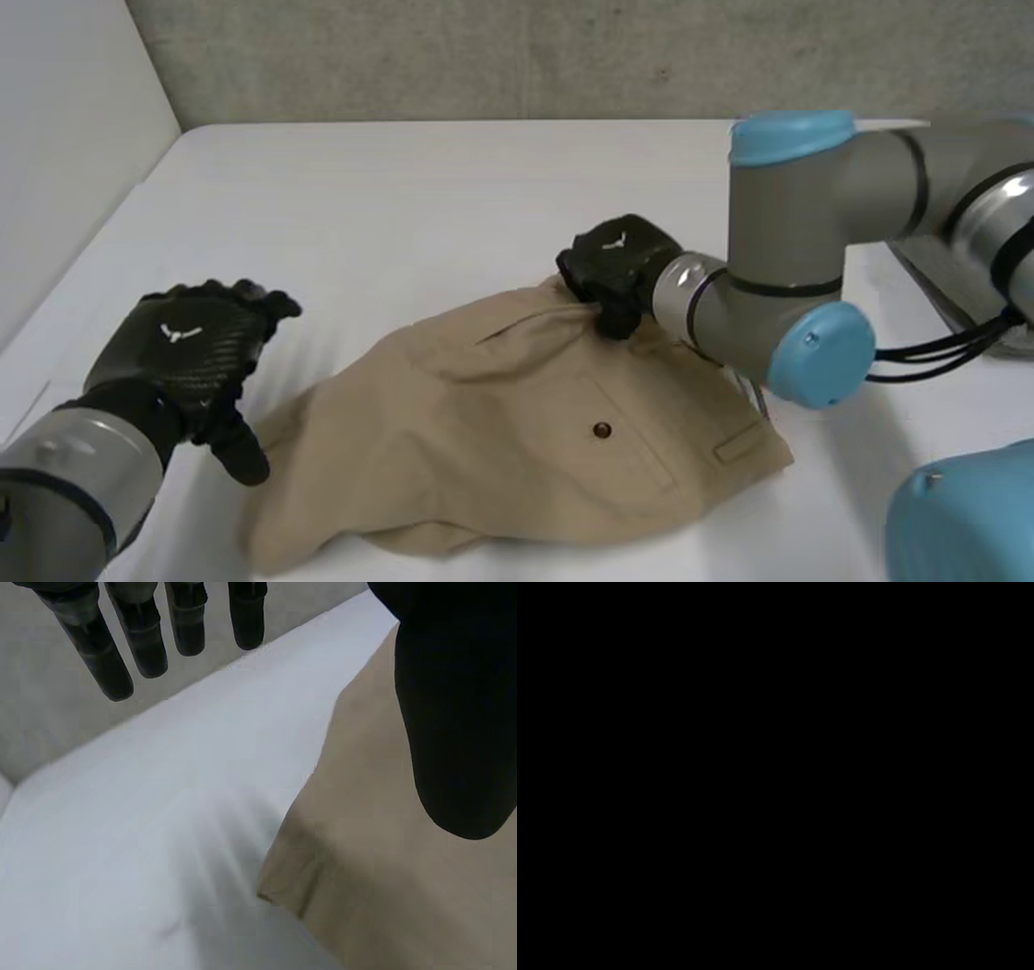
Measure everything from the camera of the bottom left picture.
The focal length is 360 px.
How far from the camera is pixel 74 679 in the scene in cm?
67.5

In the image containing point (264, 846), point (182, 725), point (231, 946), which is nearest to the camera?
point (231, 946)

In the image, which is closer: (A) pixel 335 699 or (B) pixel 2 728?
(A) pixel 335 699

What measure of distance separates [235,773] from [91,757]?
14.75 inches

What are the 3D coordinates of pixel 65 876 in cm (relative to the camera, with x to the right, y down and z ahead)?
(-18.9, 9.9, 35.2)

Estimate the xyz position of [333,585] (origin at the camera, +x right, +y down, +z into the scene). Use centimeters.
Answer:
(16.0, -41.1, 77.5)

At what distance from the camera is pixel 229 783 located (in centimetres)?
36.9

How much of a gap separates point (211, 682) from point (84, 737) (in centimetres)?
27.9

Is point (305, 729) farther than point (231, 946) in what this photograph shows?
Yes

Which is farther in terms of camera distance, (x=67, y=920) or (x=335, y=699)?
(x=335, y=699)

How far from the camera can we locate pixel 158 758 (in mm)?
500

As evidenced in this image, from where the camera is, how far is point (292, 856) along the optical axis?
254 millimetres

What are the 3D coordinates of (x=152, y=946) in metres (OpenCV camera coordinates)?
(-0.071, 0.115, 0.241)

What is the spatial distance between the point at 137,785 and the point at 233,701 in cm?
19.7

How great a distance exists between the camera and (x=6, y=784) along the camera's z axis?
0.68 meters

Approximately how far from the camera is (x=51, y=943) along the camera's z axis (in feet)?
0.92

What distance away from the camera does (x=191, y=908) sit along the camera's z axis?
255 millimetres

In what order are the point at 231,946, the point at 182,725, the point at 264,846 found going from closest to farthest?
the point at 231,946, the point at 264,846, the point at 182,725

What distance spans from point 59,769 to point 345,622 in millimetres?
591

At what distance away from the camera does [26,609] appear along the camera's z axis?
607mm

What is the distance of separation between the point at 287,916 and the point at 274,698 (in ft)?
1.11

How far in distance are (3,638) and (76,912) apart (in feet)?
1.79

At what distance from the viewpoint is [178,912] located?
0.26 metres
